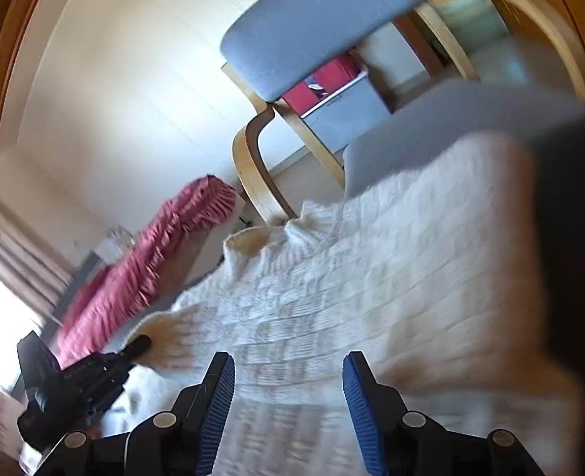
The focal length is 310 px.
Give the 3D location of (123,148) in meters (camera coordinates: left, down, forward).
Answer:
(1.729, -0.982, 2.806)

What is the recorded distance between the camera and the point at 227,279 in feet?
1.156

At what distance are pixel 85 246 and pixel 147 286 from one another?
2.527m

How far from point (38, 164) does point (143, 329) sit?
423.6cm

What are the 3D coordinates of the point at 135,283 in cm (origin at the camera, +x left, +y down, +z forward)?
(74.8, 20.1, 134.5)

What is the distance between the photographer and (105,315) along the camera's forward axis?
119.5 centimetres

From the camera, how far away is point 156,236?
5.206ft

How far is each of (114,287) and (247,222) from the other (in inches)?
46.00

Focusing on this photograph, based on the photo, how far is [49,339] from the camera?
87.80 inches

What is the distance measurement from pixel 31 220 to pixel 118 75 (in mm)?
1956

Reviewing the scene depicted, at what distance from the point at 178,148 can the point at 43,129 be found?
1.909 meters

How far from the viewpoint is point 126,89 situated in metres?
2.379

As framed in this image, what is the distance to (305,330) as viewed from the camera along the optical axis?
0.696 feet

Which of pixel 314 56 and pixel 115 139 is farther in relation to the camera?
pixel 115 139

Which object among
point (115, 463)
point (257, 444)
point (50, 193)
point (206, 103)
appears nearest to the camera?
point (115, 463)

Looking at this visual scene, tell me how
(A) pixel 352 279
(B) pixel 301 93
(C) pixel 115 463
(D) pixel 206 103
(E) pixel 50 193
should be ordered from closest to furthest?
(C) pixel 115 463 → (A) pixel 352 279 → (B) pixel 301 93 → (D) pixel 206 103 → (E) pixel 50 193

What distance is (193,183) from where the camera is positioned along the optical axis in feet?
6.978

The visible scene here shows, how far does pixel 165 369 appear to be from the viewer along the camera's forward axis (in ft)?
0.964

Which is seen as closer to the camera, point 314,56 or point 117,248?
point 314,56

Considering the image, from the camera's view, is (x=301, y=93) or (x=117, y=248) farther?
(x=117, y=248)

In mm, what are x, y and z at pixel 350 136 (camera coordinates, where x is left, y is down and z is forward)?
(-395, -708, 2050)

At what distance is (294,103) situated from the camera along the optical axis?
1938mm

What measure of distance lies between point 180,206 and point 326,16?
1.539 m
